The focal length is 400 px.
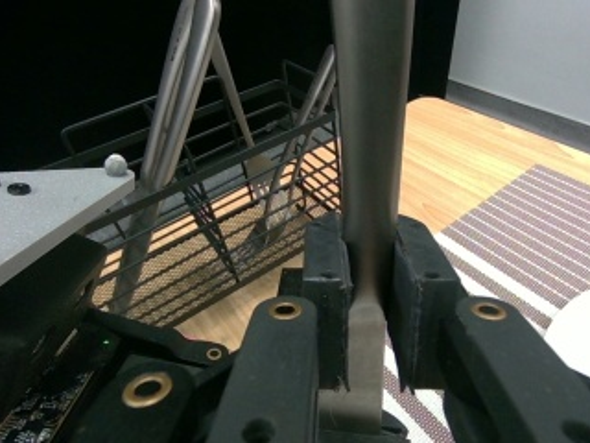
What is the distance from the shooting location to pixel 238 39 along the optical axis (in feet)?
3.45

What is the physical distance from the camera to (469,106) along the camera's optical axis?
5.444 feet

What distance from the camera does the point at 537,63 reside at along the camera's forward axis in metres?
1.38

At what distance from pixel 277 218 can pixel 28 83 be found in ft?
2.78

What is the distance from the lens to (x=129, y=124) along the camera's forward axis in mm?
968

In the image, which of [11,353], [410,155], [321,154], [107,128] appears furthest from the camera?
[107,128]

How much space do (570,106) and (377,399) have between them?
1646mm

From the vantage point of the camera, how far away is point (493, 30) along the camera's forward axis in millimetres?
1465

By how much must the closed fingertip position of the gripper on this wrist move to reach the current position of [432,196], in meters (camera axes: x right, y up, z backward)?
(0.118, 0.033, -0.274)

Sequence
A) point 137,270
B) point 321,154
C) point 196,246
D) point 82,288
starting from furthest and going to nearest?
point 321,154, point 196,246, point 137,270, point 82,288

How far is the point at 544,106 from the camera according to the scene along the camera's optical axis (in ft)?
4.70

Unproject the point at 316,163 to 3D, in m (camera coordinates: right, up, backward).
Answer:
(0.025, 0.066, -0.458)

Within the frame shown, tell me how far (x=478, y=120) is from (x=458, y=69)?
4.626 ft

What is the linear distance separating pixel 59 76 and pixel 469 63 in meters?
1.48

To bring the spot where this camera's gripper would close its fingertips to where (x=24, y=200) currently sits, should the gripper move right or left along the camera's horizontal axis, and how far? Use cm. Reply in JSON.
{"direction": "left", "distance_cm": 8.0}

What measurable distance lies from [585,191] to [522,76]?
4.437 ft

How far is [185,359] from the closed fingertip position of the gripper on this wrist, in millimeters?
70

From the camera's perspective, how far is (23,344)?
0.285 ft

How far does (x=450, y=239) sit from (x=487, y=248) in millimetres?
31

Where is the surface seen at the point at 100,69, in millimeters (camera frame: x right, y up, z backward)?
(-439, 346, -940)

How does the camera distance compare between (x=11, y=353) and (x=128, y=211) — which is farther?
(x=128, y=211)

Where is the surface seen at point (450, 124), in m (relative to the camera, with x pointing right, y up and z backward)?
(0.193, 0.120, -0.480)

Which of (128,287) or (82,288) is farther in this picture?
(128,287)

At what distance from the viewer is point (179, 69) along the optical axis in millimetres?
224

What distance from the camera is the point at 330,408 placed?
9.6cm

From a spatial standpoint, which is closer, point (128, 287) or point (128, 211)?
point (128, 211)

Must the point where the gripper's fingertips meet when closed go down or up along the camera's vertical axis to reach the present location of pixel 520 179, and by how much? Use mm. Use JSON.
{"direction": "up", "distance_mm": 50}
